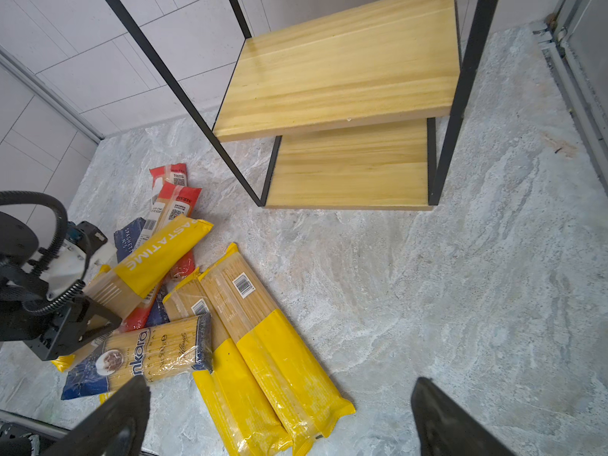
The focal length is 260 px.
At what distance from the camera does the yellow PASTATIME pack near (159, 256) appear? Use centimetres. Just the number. 43.5
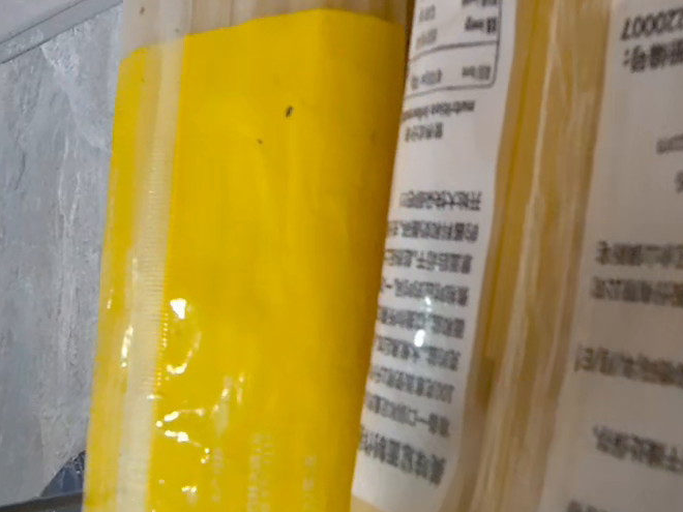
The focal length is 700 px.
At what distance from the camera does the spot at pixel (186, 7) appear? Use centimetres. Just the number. 16.3
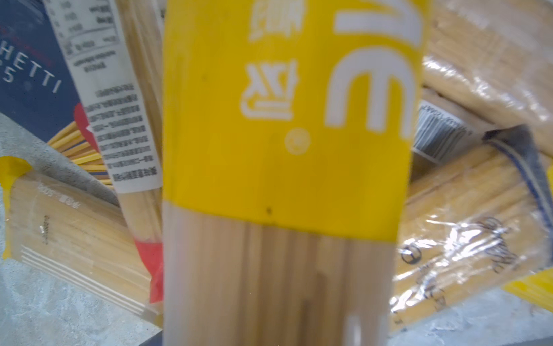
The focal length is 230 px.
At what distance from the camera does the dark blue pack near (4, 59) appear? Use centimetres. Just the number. 11.8
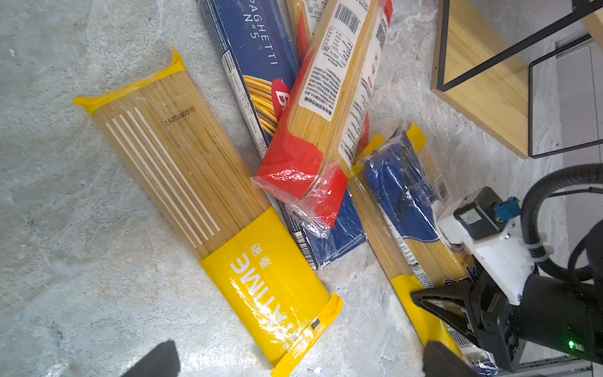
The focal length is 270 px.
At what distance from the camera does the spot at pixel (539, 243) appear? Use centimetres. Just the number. 22.7
